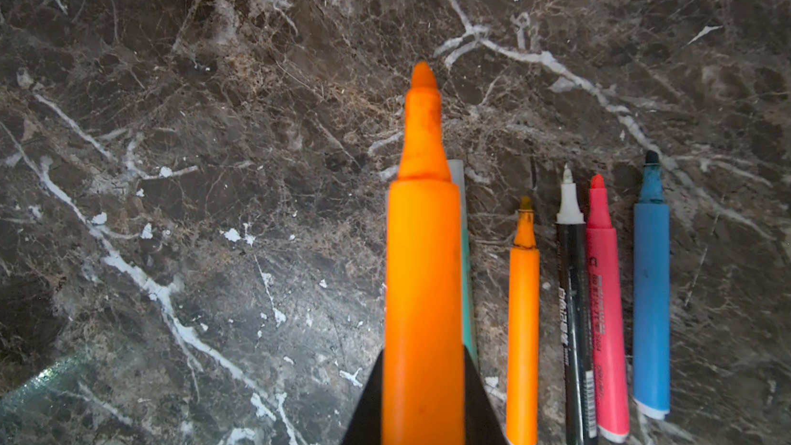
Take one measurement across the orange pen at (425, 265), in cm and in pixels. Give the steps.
Actual size ≈ 1.5 cm
Edge pixels: (386, 265), (461, 265)
Size in pixels = 461 - 386 = 75 px
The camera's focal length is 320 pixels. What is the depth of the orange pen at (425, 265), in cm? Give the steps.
Distance = focal length · actual size / size in pixels = 320 · 1.5 / 75 = 6.4 cm
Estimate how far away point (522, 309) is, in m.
0.167
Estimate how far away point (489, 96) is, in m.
0.188
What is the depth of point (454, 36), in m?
0.193
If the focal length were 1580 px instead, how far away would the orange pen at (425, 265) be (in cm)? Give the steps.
Distance = focal length · actual size / size in pixels = 1580 · 1.5 / 75 = 31.6 cm
